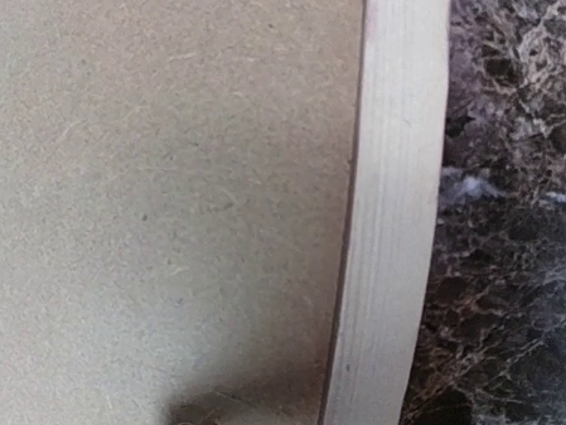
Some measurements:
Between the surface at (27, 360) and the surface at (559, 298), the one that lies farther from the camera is the surface at (27, 360).
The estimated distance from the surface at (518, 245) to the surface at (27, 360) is 13.8 cm.
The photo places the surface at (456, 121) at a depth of 8.4 cm.
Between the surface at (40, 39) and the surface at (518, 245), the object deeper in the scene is the surface at (40, 39).
